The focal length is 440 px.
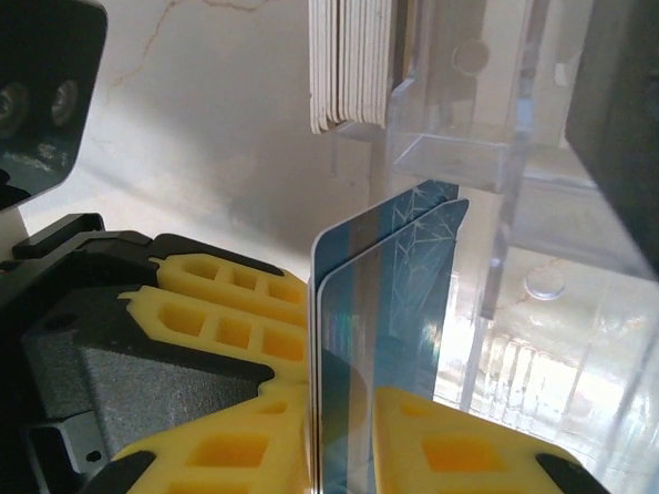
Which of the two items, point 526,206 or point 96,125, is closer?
point 526,206

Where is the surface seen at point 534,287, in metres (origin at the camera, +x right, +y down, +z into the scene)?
(0.061, 0.012, 0.127)

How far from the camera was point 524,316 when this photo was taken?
132mm

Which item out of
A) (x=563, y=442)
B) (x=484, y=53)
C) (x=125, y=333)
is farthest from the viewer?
(x=563, y=442)

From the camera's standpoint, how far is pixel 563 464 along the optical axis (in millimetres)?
60

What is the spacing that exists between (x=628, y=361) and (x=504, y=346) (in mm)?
34

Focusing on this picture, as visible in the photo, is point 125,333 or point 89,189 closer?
point 125,333

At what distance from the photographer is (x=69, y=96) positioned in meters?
0.097

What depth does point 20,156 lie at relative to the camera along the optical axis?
0.087m

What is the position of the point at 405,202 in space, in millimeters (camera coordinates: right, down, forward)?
(17, -10, 96)

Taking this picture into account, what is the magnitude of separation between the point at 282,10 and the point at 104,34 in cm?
5.6

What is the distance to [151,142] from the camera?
19.3 centimetres

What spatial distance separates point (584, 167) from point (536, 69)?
2.7 centimetres

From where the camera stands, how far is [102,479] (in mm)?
57

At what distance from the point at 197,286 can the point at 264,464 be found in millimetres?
62

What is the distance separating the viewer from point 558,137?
0.358 feet

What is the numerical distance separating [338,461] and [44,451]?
6.4 cm

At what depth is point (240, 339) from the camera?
4.11 inches

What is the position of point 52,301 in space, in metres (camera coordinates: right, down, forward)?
(-0.064, 0.013, 0.100)

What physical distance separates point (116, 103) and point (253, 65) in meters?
0.082

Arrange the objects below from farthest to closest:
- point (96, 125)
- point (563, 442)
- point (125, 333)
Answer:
point (96, 125), point (563, 442), point (125, 333)

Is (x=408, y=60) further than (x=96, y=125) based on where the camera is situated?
No

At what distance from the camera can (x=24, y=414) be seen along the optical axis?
3.55 inches
